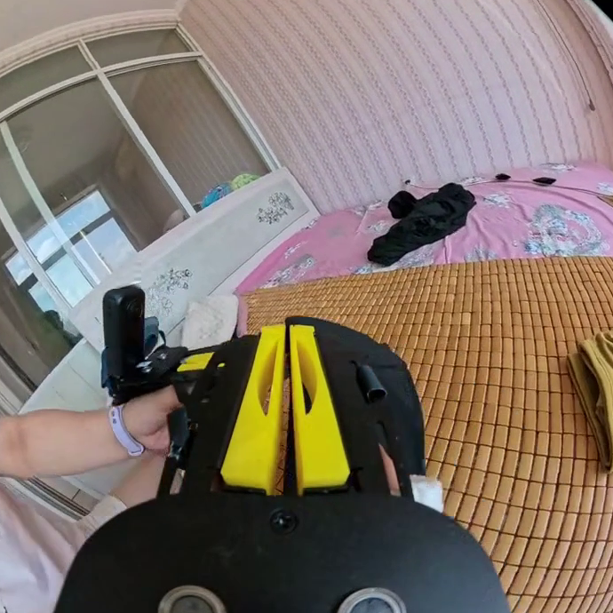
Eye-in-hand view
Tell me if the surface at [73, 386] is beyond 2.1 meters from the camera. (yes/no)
No.

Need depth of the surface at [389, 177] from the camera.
1.71 meters.

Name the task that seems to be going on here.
Handling or folding clothes on a bed.

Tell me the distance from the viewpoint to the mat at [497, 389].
0.37 meters.

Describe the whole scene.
A gripper with yellow fingers is held over a bed covered by a brown woven mat and a pink floral sheet. A crumpled black garment lies on the sheet, and a folded olive-yellow cloth item sits at the right edge. Behind the bed are a striped pinkish wall, a white headboard and large glass panes, and a person's arm with a pale wristband is on the left.

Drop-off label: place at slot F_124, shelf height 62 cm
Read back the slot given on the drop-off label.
The slot on the label is F_124.

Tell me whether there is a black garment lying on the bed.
Yes, a crumpled black garment is lying on the bed.

